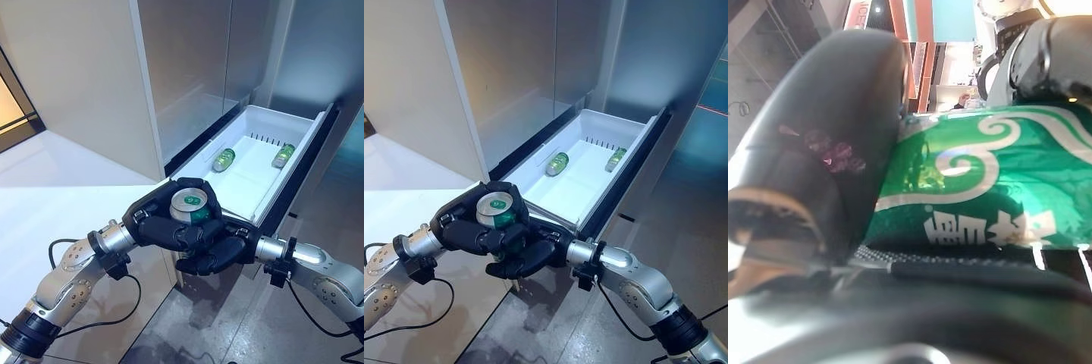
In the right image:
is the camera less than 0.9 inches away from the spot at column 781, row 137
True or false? False
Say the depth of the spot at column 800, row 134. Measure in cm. I'd say 5.0 centimeters.
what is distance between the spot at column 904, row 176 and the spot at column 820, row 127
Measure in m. Roughly 0.029 meters in a straight line.
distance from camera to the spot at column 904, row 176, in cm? Close to 7.0 centimeters.
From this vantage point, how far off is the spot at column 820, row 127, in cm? Approximately 5.1 centimeters.
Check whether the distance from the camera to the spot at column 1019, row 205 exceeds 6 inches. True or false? False
